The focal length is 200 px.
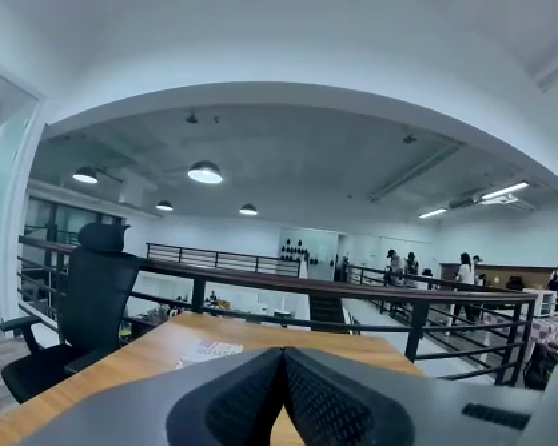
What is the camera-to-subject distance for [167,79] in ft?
4.47

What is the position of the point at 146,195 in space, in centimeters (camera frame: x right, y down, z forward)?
(-467.8, -107.0, 651.6)

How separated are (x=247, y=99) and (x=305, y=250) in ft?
20.75

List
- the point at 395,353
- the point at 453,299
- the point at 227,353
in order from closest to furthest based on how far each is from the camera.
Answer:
the point at 227,353, the point at 395,353, the point at 453,299

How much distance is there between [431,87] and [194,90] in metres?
1.82

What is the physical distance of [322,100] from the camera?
1395 millimetres

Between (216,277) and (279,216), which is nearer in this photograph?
(216,277)

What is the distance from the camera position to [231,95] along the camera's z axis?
1432mm

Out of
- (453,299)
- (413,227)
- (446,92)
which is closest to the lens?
(453,299)

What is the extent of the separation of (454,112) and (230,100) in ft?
5.74

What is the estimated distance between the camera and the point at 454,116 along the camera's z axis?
119.6 cm

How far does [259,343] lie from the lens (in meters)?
0.69

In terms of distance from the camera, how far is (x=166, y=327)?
71.5 cm

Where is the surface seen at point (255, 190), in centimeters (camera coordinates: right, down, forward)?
(-81.1, -114.8, 705.4)

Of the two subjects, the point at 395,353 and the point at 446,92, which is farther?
the point at 446,92

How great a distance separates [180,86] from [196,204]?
245.55 inches

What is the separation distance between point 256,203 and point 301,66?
5836 mm

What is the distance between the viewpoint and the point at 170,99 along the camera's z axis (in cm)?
145.4

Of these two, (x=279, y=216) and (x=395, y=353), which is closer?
(x=395, y=353)

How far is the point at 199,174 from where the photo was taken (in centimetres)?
324.7

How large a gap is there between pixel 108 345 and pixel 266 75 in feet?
6.31

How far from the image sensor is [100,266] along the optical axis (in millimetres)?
908

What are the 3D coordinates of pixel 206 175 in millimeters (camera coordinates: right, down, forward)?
(-1210, -809, 3299)
